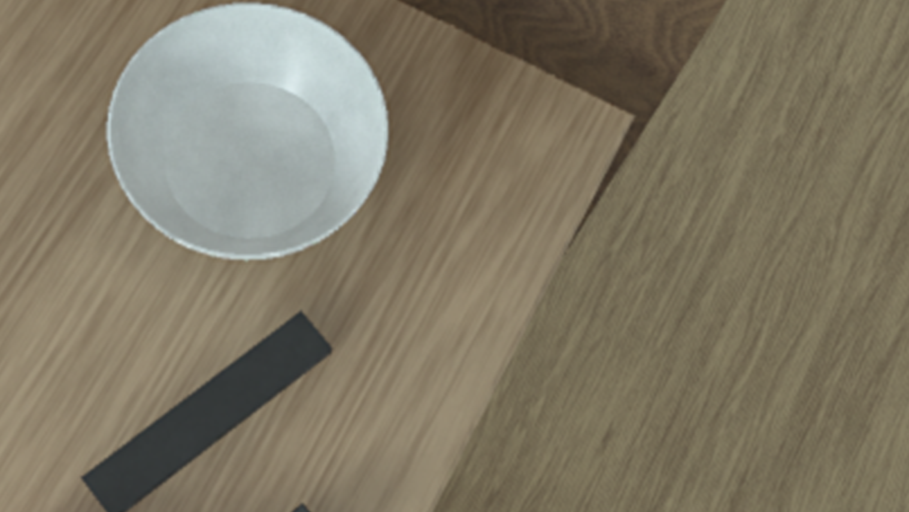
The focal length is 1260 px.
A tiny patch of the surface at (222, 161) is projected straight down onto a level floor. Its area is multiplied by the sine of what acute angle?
90 deg
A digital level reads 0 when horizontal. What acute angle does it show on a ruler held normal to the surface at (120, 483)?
90 deg
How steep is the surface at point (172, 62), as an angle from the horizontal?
59 deg
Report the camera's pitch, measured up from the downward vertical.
21 deg
